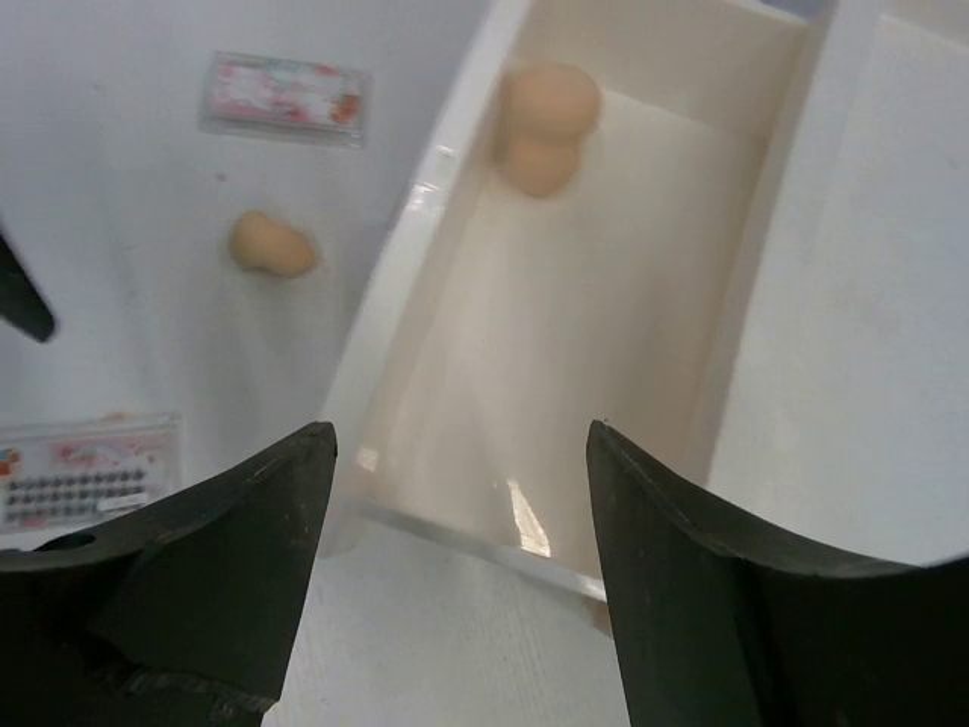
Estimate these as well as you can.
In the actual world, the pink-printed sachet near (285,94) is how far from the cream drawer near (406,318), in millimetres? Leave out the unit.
353
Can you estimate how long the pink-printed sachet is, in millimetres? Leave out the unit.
127
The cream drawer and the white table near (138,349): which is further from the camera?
white table
